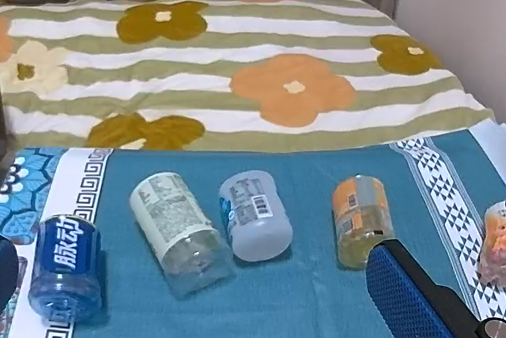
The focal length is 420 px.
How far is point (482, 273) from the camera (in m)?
0.341
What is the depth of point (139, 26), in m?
1.168
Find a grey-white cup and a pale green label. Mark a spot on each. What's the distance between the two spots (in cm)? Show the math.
Grey-white cup: at (255, 216), depth: about 37.0 cm
Pale green label: at (166, 209), depth: about 37.6 cm
Offset in the image plane: about 8.1 cm
Depth offset = 37.6 - 37.0 = 0.6 cm
Distance = sqrt(offset in the image plane^2 + depth offset^2) = sqrt(8.1^2 + 0.6^2) = 8.1 cm
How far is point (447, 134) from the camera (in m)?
0.546
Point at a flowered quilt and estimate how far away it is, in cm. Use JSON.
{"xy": [198, 73], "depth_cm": 99.8}
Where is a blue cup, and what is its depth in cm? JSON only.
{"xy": [67, 278], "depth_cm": 31.9}
